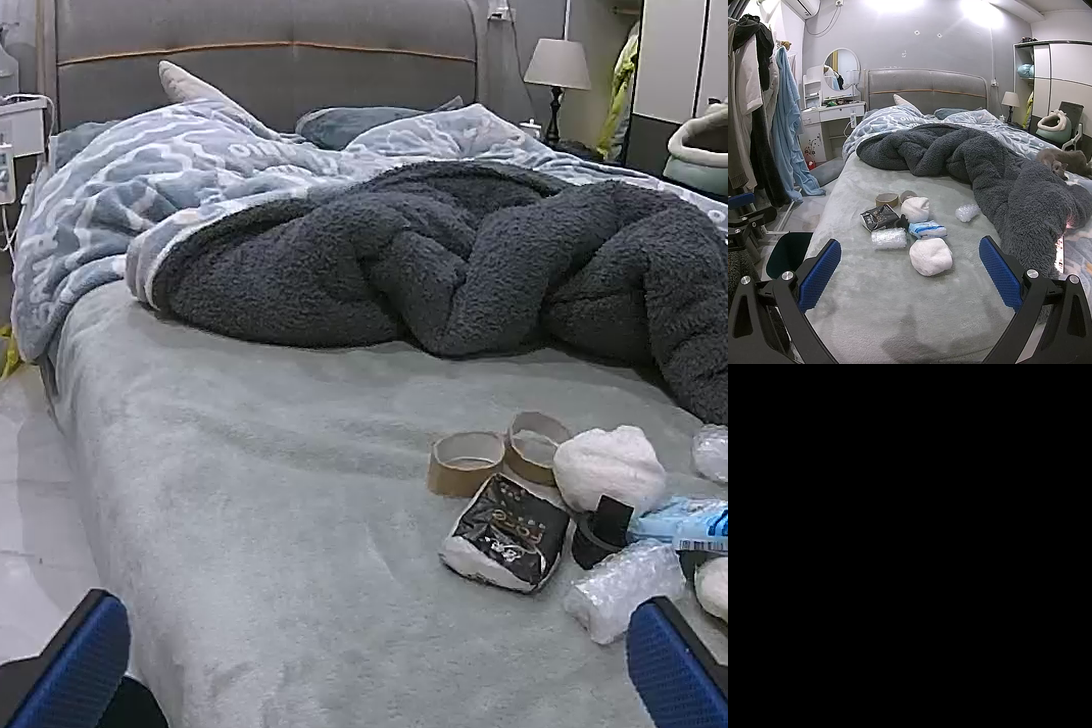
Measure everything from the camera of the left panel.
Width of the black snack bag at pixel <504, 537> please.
Roughly 58 millimetres.
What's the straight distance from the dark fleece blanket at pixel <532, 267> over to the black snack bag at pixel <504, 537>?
Looks like 289 millimetres.
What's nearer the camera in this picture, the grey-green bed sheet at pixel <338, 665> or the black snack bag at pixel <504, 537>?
Looks like the grey-green bed sheet.
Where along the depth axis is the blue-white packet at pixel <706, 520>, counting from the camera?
296 millimetres from the camera.
